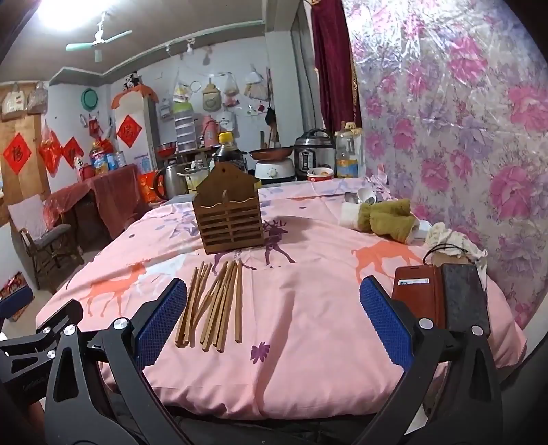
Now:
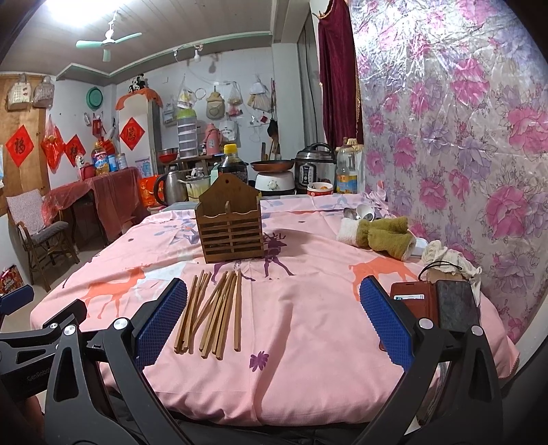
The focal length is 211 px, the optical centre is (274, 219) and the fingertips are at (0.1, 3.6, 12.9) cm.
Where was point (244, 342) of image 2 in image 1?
[245, 333]
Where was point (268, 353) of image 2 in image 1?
[269, 344]
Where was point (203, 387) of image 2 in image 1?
[204, 381]
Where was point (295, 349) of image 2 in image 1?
[297, 339]
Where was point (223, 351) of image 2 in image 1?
[224, 343]
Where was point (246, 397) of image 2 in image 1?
[247, 391]
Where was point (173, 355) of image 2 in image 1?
[174, 349]
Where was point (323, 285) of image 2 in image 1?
[325, 271]
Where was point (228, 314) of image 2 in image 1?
[229, 305]
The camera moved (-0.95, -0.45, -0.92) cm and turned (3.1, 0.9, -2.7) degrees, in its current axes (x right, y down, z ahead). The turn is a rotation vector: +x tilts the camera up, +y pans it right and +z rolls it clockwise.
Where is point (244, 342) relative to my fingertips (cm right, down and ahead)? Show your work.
Match in image 1: (245, 333)
Lens distortion: too large to triangulate
Depth by eye ≈ 26.0 cm
Right of the camera ≈ -4.2 cm
Down from the camera ≈ 17.6 cm
Offset = (right, down, depth) - fingertips = (-4.2, 17.6, 26.0) - (0.1, 3.6, 12.9) = (-4.3, 14.0, 13.1) cm
Would closing now pinch that exact spot? no
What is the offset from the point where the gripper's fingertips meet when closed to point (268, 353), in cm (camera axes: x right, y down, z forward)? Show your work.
Match in image 1: (269, 344)
Lens distortion: too large to triangulate
Depth by eye ≈ 23.0 cm
Right of the camera ≈ -0.8 cm
Down from the camera ≈ 17.2 cm
Offset = (right, down, depth) - fingertips = (-0.8, 17.2, 23.0) - (0.1, 3.6, 12.9) = (-0.9, 13.6, 10.1) cm
Would closing now pinch that exact spot? no
